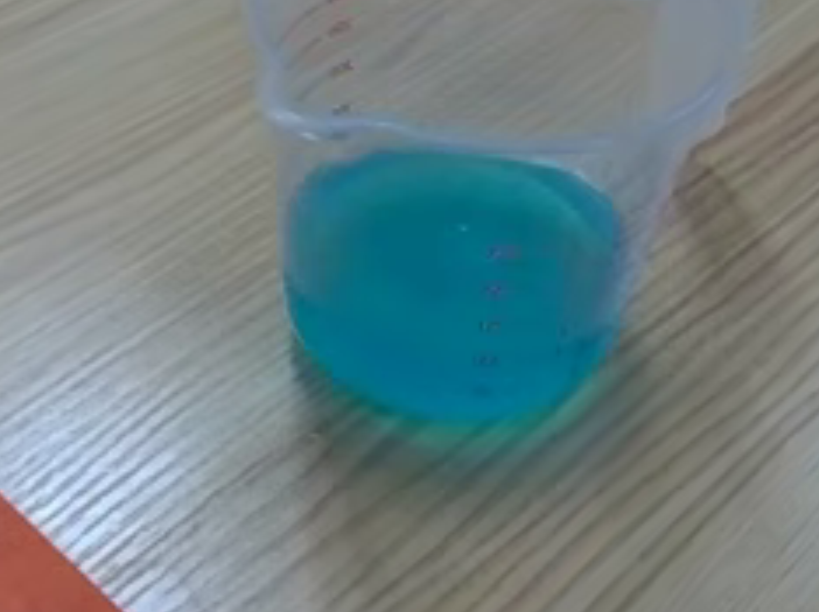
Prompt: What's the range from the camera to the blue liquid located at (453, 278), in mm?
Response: 270 millimeters

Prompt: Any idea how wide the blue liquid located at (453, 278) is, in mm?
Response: 69 millimeters

